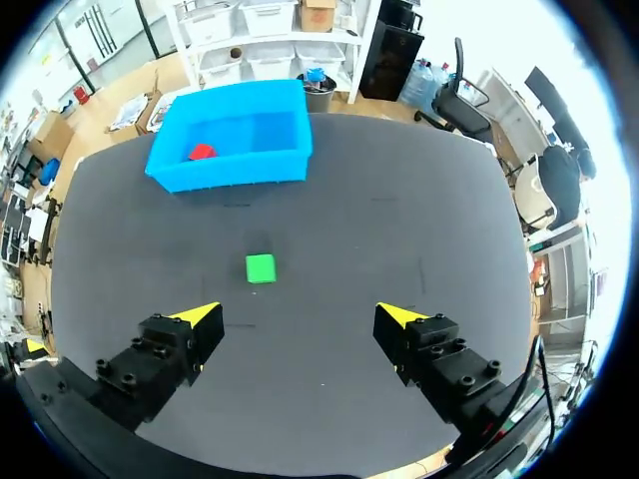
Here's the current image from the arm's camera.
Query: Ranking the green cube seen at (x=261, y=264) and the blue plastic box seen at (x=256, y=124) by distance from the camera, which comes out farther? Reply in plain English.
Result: Checking the green cube seen at (x=261, y=264) against the blue plastic box seen at (x=256, y=124), the farther from the camera turns out to be the blue plastic box.
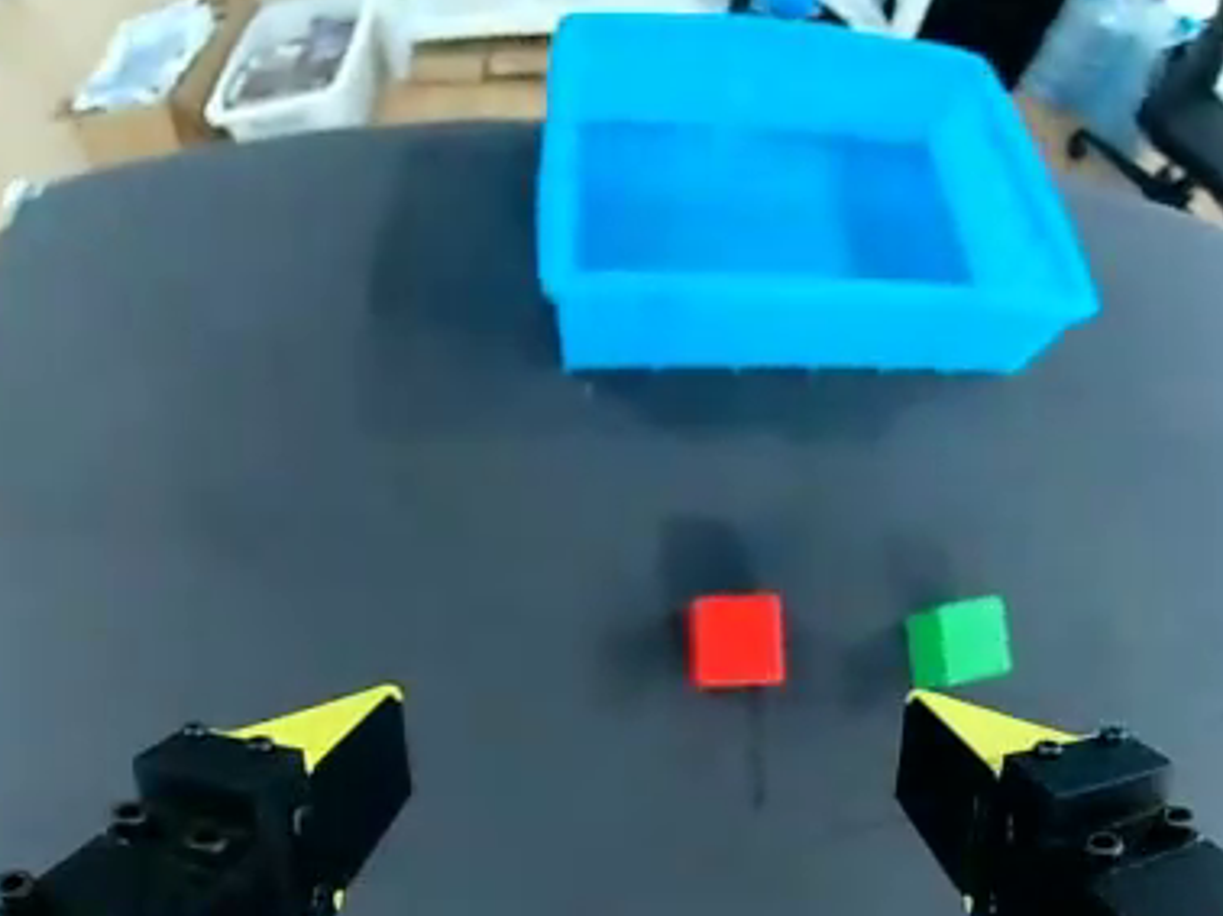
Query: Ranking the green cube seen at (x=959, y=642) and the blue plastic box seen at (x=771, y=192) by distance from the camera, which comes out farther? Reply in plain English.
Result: Checking the green cube seen at (x=959, y=642) against the blue plastic box seen at (x=771, y=192), the farther from the camera turns out to be the blue plastic box.
